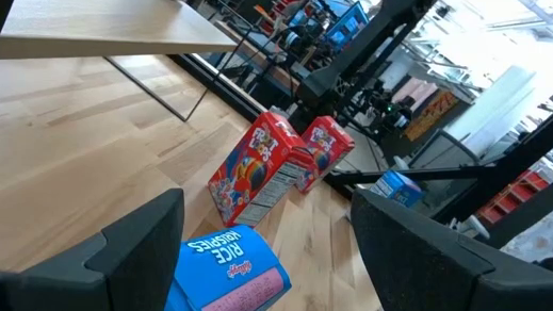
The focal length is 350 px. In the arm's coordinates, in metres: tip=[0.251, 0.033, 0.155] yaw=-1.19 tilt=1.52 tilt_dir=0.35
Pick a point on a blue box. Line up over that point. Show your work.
Blue box: at (229, 269)
Where the gripper would land: (194, 295)
Gap right in the image ≈ 0.013 m
Gap up in the image ≈ 0.019 m
Image right, in the arm's axes = (cos(yaw), sin(yaw)) = (cos(-1.19), sin(-1.19)) = (0.372, -0.928)
Image up, in the arm's axes = (-sin(yaw), cos(yaw)) = (0.928, 0.372)
Move = gap right * image right + gap up * image up = 0.013 * (0.372, -0.928) + 0.019 * (0.928, 0.372) = (0.022, -0.005) m
Target = tip + move = (0.251, 0.033) + (0.022, -0.005) = (0.273, 0.028) m
Length of the move = sqrt(0.022^2 + (-0.005)^2) = 0.023 m
Already lined up (within 0.02 m)? 0.023 >= 0.02, so no
